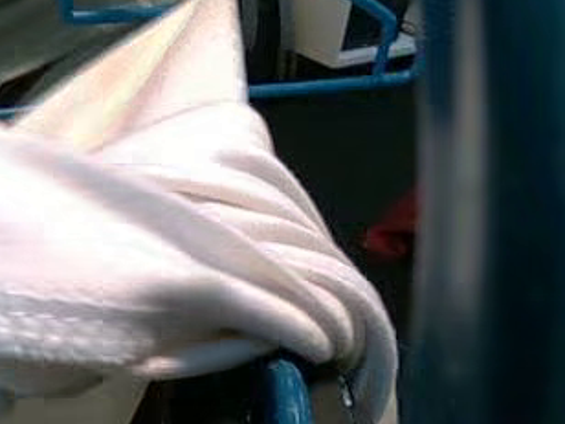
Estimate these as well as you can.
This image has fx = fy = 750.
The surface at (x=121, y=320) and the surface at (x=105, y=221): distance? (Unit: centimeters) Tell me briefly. About 0.9 centimetres, straight-line.
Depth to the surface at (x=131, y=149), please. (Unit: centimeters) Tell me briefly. 8.8 centimetres.
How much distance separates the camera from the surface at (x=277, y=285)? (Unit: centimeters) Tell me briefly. Close to 7.7 centimetres.
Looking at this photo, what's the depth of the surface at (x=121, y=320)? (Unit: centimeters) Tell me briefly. Maybe 6.5 centimetres.
